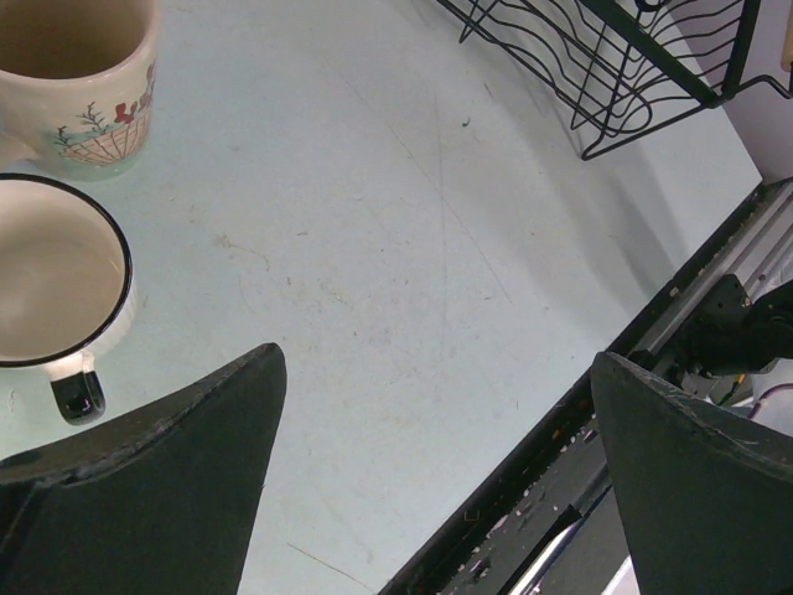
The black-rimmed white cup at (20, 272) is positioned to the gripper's left.
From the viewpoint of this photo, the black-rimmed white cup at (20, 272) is 0.311 metres away.
